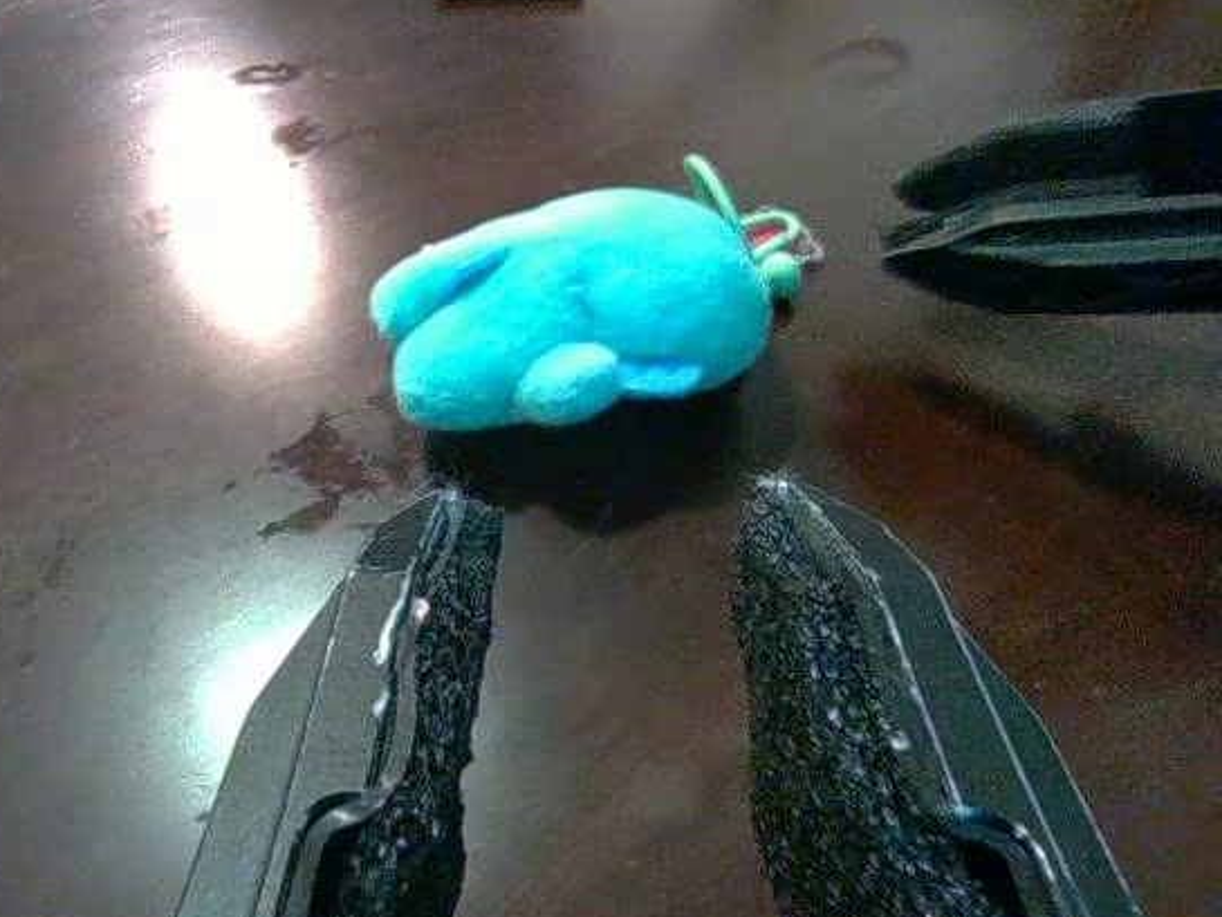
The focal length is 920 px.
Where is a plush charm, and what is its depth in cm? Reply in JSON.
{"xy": [581, 301], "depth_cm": 20.8}
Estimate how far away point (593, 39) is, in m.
0.383
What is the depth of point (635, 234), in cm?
21.0
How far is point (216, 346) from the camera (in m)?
0.253
